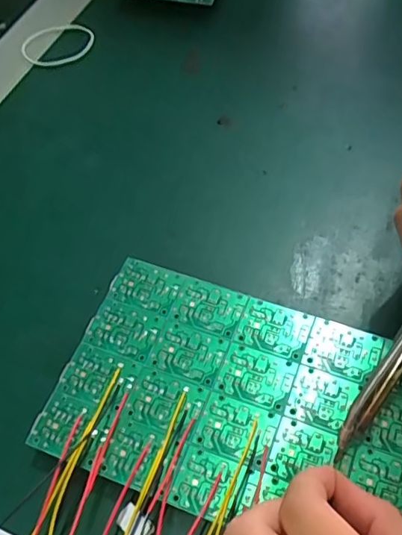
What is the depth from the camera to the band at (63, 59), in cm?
37.6
